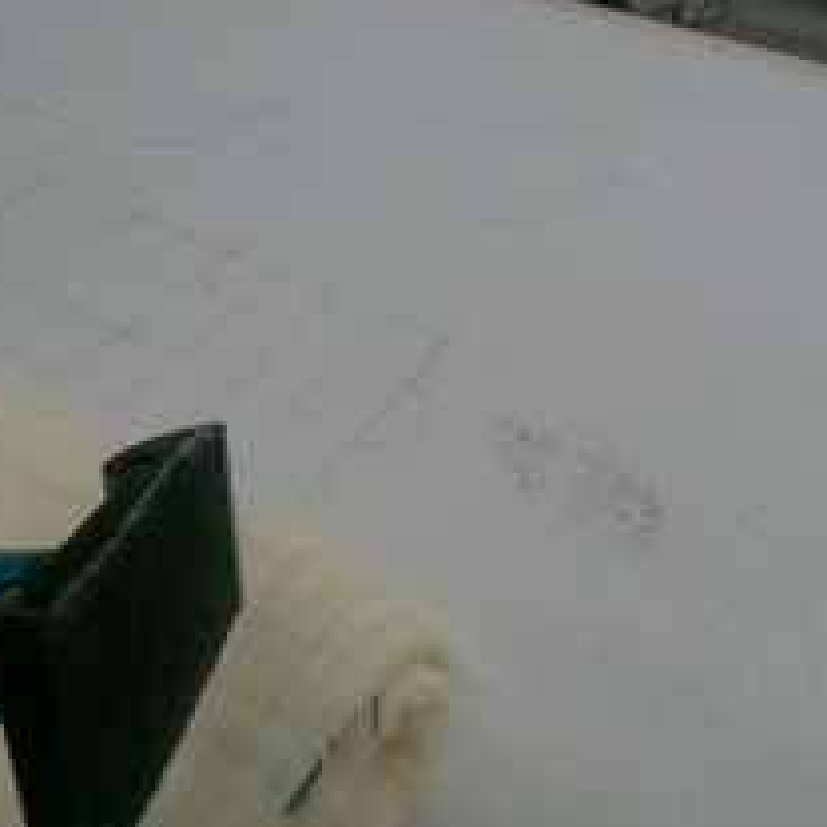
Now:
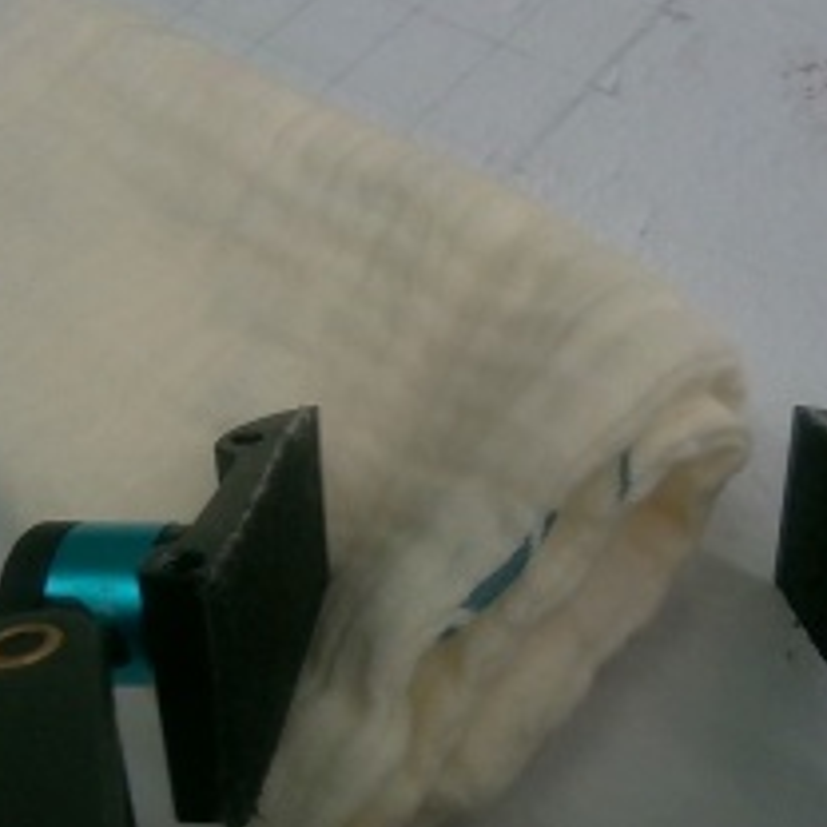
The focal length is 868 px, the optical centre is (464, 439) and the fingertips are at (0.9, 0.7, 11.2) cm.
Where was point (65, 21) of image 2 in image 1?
out of view
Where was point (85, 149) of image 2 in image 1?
out of view
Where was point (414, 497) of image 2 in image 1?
[242, 733]
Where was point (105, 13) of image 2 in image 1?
[8, 401]
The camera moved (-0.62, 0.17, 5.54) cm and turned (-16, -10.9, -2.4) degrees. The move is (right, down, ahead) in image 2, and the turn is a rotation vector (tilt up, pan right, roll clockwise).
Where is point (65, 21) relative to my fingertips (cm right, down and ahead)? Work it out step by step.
Match in image 1: out of view, so can't triangulate
Depth ≈ 13.3 cm
Right of the camera = (x - centre x) * depth / focal length = (65 - 464) * 13.3 / 868 = -6.1 cm
Down from the camera = (y - centre y) * depth / focal length = (21 - 439) * 13.3 / 868 = -6.4 cm
From the fingertips = (right, down, depth) - fingertips = (-6.1, -6.4, 13.3) - (0.9, 0.7, 11.2) = (-7.0, -7.1, 2.1) cm
If I closed now, would that point be between the fingertips? no
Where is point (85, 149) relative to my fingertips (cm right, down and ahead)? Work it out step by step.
Match in image 1: out of view, so can't triangulate
Depth ≈ 11.8 cm
Right of the camera = (x - centre x) * depth / focal length = (85 - 464) * 11.8 / 868 = -5.2 cm
Down from the camera = (y - centre y) * depth / focal length = (149 - 439) * 11.8 / 868 = -3.9 cm
From the fingertips = (right, down, depth) - fingertips = (-5.2, -3.9, 11.8) - (0.9, 0.7, 11.2) = (-6.1, -4.6, 0.6) cm
If I closed now, would that point be between the fingertips? no
